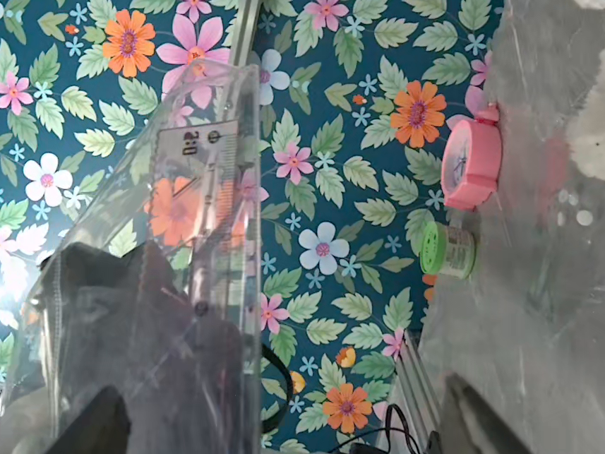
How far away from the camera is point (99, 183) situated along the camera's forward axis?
829 millimetres

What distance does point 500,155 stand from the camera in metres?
0.62

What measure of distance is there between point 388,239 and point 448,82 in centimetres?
26.6

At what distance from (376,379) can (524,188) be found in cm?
48.6

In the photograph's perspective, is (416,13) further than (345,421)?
No

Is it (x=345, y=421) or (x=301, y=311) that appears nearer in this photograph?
(x=301, y=311)

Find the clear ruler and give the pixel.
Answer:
(217, 181)

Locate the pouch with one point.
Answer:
(204, 275)

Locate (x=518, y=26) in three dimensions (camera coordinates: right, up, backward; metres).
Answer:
(0.290, 0.254, -0.625)

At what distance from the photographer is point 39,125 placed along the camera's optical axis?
0.80 m

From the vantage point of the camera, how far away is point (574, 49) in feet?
1.61

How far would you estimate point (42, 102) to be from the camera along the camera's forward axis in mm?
789

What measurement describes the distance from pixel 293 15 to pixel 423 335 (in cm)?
51.7

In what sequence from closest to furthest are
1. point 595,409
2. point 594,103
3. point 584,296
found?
point 594,103 → point 595,409 → point 584,296

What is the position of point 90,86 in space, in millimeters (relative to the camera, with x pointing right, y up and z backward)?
(-370, 229, -776)

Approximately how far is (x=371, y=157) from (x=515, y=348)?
372 mm

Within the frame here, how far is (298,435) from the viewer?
965 millimetres

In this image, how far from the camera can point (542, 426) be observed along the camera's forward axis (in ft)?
1.54

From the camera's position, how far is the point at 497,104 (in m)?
0.65
